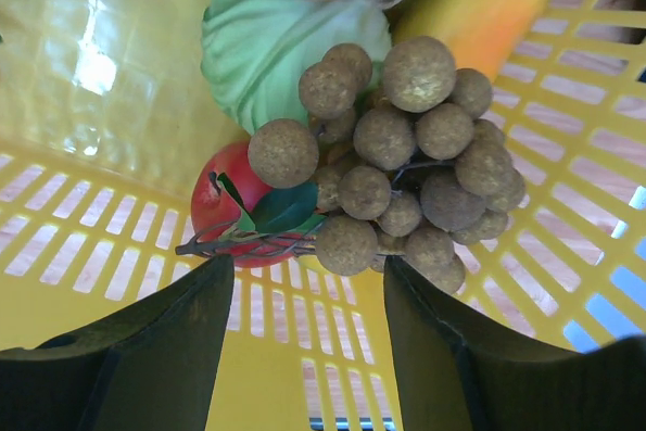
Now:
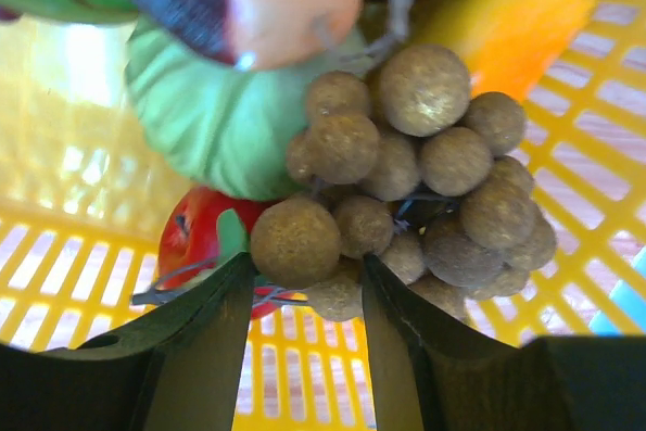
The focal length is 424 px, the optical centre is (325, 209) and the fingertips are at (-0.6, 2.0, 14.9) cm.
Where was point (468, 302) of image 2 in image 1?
[459, 247]
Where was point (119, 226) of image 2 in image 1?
[147, 182]
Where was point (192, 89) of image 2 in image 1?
[253, 36]
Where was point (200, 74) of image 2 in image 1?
[262, 26]
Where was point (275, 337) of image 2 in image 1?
[283, 284]
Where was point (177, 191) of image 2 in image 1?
[202, 152]
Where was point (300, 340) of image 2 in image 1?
[305, 290]
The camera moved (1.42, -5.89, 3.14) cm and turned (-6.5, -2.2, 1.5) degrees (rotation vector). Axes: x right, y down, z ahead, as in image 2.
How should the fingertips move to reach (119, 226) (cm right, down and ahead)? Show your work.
In image 1: (147, 182)
Lens distortion: small
Without the rotation = (147, 182) rotated by (6.5, 2.2, -1.5) degrees = (162, 138)
Disparity in y = 138 - 226 = -88 px
Pixels from centre = 138 - 209 = -71 px
Depth = (focal length · move down - pixels from centre · move ahead) / disparity = (424 · (-5.89) - (-71) · 3.14) / (-88) = (-2497.36 - (-222.94)) / (-88) = -2274.42 / (-88) = 25.8 cm
Right of the camera = (x - centre x) · depth / focal length = (119 - 325) · 25.8 / 424 = -12.5 cm
Down from the camera = (y - centre y) · depth / focal length = (226 - 209) · 25.8 / 424 = 1.0 cm
Offset = (right, down, depth) - fingertips = (-12.5, 1.0, 25.8) - (-0.6, 2.0, 14.9) = (-11.9, -1.0, 10.9) cm
Between the fingers? no
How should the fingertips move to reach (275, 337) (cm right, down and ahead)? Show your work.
In image 1: (283, 284)
Lens distortion: small
Without the rotation = (283, 284) rotated by (6.5, 2.2, -1.5) degrees = (301, 236)
Disparity in y = 236 - 337 = -101 px
Pixels from centre = 236 - 209 = 27 px
Depth = (focal length · move down - pixels from centre · move ahead) / disparity = (424 · (-5.89) - 27 · 3.14) / (-101) = (-2497.36 - 84.78) / (-101) = -2582.14 / (-101) = 25.6 cm
Right of the camera = (x - centre x) · depth / focal length = (275 - 325) · 25.6 / 424 = -3.0 cm
Down from the camera = (y - centre y) · depth / focal length = (337 - 209) · 25.6 / 424 = 7.7 cm
Offset = (right, down, depth) - fingertips = (-3.0, 7.7, 25.6) - (-0.6, 2.0, 14.9) = (-2.4, 5.7, 10.7) cm
Between the fingers? no
